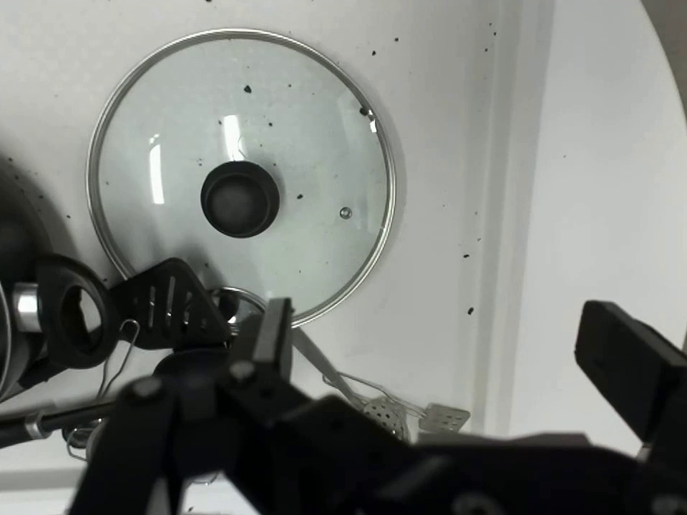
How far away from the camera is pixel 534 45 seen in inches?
16.06

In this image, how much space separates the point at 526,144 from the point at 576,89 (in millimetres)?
56

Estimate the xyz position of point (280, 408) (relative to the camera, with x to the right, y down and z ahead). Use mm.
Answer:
(-12, 30, 103)

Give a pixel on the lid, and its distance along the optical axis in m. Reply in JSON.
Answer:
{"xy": [251, 151], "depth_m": 0.417}

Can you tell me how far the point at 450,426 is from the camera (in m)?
0.502

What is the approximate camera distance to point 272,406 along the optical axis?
0.339 feet

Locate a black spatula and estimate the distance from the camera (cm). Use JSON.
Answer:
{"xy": [165, 308], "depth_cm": 42.1}

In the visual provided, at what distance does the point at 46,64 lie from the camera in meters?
0.392

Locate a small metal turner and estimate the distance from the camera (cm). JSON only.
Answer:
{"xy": [445, 418], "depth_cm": 50.1}

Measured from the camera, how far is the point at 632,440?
525mm

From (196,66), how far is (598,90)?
0.316m

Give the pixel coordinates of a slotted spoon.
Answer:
(387,415)

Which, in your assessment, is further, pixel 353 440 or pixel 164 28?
pixel 164 28

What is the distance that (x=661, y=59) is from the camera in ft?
1.381

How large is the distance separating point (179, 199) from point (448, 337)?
263mm

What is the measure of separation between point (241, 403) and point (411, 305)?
36.9 cm

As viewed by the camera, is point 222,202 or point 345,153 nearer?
point 222,202

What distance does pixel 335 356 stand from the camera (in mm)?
475

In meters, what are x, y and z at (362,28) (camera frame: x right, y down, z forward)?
(0.014, -0.172, 0.395)

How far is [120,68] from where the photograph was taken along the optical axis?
1.298 ft

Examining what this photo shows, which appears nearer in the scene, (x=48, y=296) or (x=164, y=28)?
(x=48, y=296)
